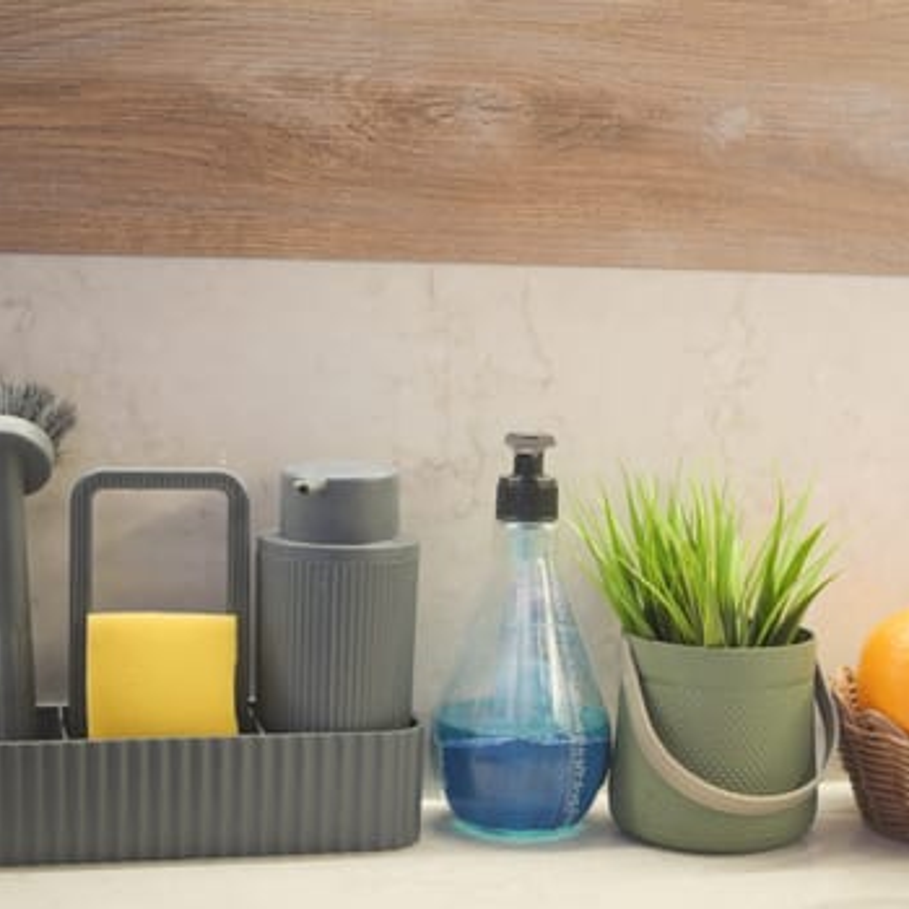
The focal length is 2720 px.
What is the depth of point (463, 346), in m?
1.443
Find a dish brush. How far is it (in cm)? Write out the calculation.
Position in the image: (3, 484)
Endpoints: (6, 383), (11, 738)
Size in pixels = sqrt((11 - 6)^2 + (738 - 383)^2) = 355 px
Real size: about 17.3 cm
Distance from the camera = focal length * real size / size in pixels = 2720 * 17.3 / 355 = 132.6 cm
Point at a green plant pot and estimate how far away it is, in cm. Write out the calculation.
Position in the image: (718, 746)
Endpoints: (614, 816), (819, 676)
Size in pixels = sqrt((819 - 614)^2 + (816 - 676)^2) = 248 px
Real size: about 12.5 cm
Distance from the camera = focal length * real size / size in pixels = 2720 * 12.5 / 248 = 137.1 cm
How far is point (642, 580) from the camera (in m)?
1.383
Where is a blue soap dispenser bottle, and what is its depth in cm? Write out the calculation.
Position in the image: (523, 684)
Endpoints: (518, 840), (528, 435)
Size in pixels = sqrt((528 - 518)^2 + (840 - 435)^2) = 405 px
Real size: about 20.6 cm
Distance from the camera = focal length * real size / size in pixels = 2720 * 20.6 / 405 = 138.4 cm
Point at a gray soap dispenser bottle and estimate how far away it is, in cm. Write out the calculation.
Position in the image: (336, 603)
Endpoints: (331, 731), (341, 463)
Size in pixels = sqrt((341 - 331)^2 + (731 - 463)^2) = 268 px
Real size: about 13.2 cm
Distance from the camera = focal length * real size / size in pixels = 2720 * 13.2 / 268 = 134.0 cm
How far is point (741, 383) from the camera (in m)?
1.478
